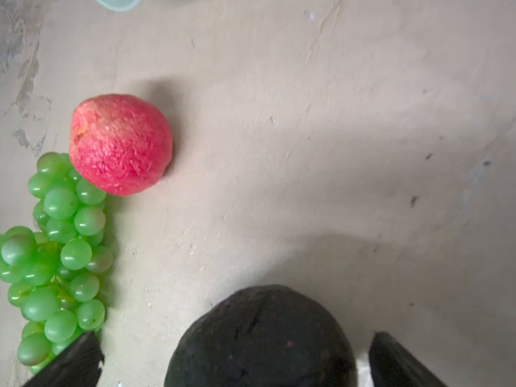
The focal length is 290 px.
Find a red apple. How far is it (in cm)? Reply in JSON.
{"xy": [121, 140], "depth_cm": 15.6}
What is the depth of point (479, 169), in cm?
11.0
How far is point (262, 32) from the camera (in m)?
0.164
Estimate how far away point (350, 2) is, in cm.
13.9
